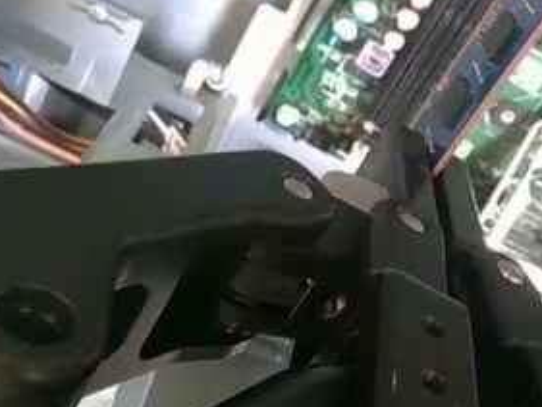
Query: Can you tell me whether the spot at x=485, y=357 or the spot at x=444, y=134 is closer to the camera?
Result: The spot at x=485, y=357.
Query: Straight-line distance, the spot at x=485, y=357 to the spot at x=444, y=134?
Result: About 2.3 in.
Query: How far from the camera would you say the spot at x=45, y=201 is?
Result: About 3.4 in.
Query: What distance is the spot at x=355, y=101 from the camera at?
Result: About 11.4 in.
